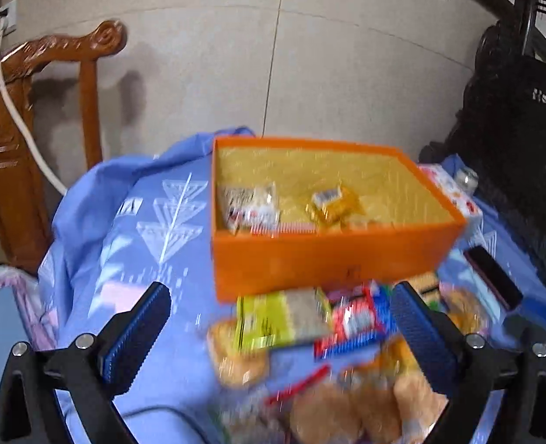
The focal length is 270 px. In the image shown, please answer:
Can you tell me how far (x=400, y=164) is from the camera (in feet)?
1.460

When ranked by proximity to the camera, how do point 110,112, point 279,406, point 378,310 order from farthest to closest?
point 110,112 → point 378,310 → point 279,406

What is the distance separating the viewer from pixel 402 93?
52.2 cm

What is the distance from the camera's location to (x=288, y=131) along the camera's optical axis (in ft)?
1.860

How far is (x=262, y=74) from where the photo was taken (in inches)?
18.73

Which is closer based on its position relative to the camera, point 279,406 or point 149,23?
point 279,406

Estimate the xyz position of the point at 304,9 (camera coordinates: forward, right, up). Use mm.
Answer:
(391, 58, 401)

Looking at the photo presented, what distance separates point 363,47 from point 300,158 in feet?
0.954

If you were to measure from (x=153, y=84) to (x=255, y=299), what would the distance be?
0.457 m

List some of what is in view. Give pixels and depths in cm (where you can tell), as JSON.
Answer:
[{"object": "green packet", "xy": [280, 318], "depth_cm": 25.6}, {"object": "white carton", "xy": [455, 189], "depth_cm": 43.0}, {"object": "black remote", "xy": [494, 276], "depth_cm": 37.0}, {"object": "orange box", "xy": [328, 259], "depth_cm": 27.5}, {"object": "carved wooden chair", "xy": [2, 155]}]

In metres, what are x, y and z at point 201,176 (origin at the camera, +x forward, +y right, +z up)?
(0.508, -0.140, 0.088)

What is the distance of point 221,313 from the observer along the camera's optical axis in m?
0.300

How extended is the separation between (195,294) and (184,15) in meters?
0.482

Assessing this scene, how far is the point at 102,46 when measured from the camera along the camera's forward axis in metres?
0.279

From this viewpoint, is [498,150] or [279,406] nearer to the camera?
[279,406]

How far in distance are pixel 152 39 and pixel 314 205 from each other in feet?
1.463

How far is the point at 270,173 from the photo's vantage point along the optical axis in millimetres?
445

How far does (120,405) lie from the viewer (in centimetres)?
19.2
